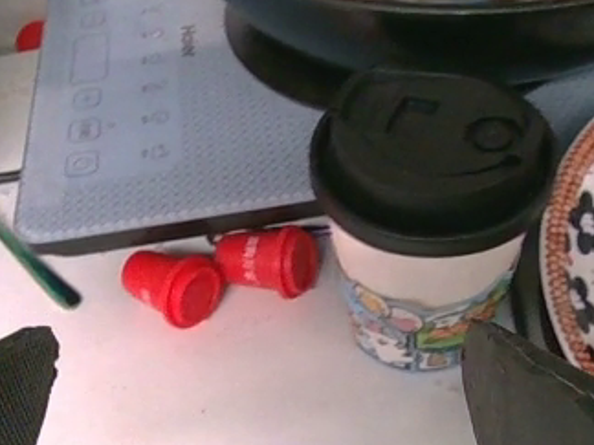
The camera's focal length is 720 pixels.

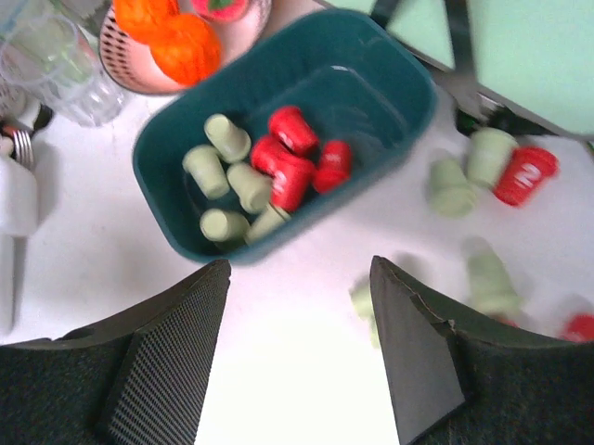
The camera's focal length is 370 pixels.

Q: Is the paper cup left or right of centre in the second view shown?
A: left
